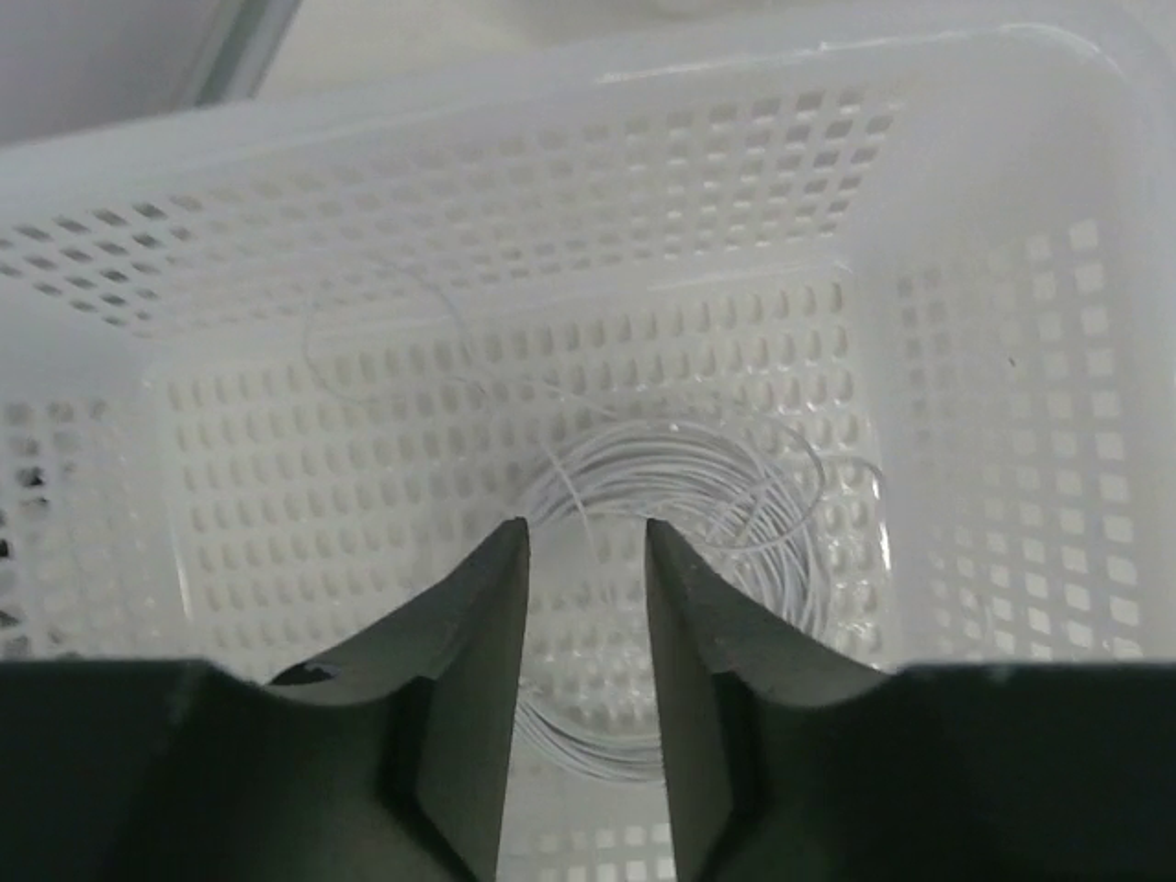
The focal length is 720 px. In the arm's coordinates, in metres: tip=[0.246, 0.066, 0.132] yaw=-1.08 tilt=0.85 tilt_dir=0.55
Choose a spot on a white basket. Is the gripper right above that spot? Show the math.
White basket: pixel (879, 221)
Going straight down, the gripper lands at: (610, 487)
Error right in the image ≈ 0.087 m
Error up in the image ≈ 0.086 m
Image right, in the arm's axes = (cos(yaw), sin(yaw)) = (cos(-1.08), sin(-1.08)) = (0.471, -0.882)
Image up, in the arm's axes = (-sin(yaw), cos(yaw)) = (0.882, 0.471)
Move = error right · image right + error up · image up = 0.087 · (0.471, -0.882) + 0.086 · (0.882, 0.471) = (0.117, -0.036) m
Goal = tip + move = (0.246, 0.066) + (0.117, -0.036) = (0.363, 0.030) m
Length of the move = √(0.117² + (-0.036)²) = 0.122 m
Lined up (within 0.02 m)? 0.122 ≥ 0.02, so no
